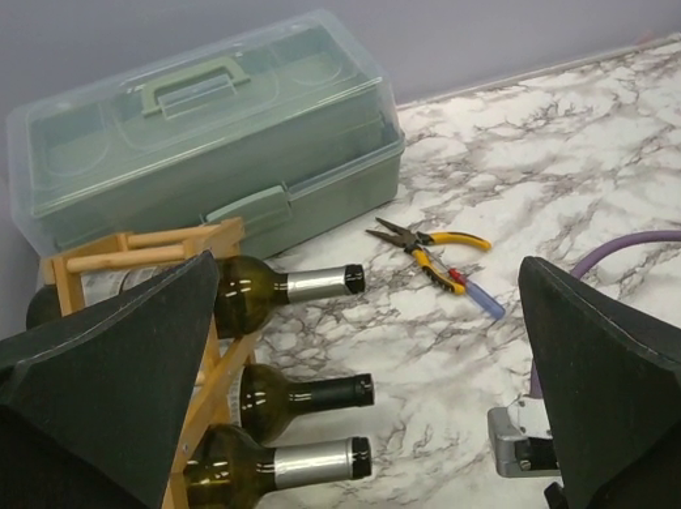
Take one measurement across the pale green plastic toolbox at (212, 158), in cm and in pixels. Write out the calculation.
Physical size ≈ 40.3 cm
Edges: (16, 222), (393, 100)
Apparent size = √((393 − 16)² + (222 − 100)²) = 396 px
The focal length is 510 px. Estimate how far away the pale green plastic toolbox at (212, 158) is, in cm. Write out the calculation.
Distance = focal length × physical size / apparent size = 510 × 40.3 / 396 = 51.9 cm
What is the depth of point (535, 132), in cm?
80.1
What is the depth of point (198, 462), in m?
0.353
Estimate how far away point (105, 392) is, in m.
0.091
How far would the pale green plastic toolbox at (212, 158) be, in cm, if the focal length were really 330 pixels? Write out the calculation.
Distance = focal length × physical size / apparent size = 330 × 40.3 / 396 = 33.6 cm
